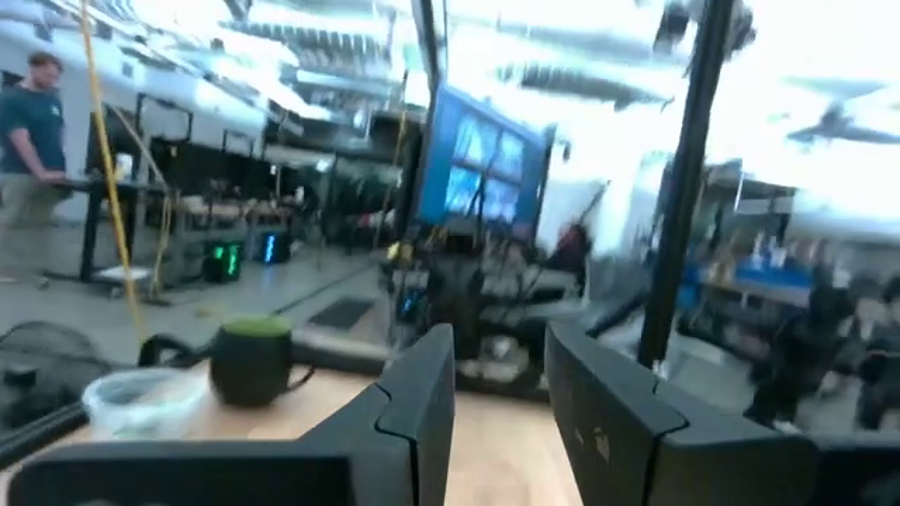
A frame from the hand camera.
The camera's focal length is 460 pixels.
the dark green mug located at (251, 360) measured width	9.7 cm
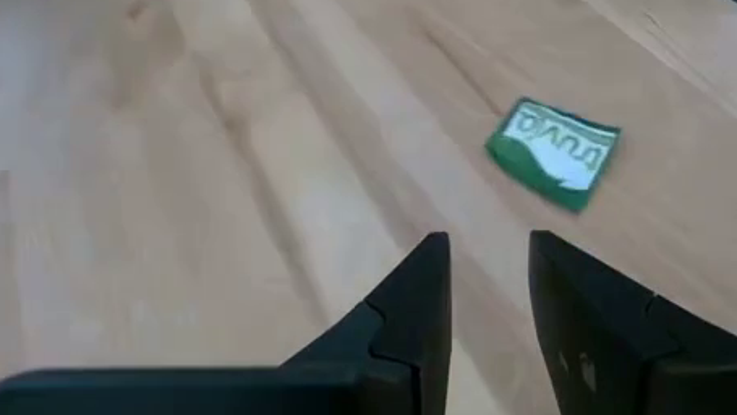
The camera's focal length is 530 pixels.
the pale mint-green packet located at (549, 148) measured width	4.9 cm
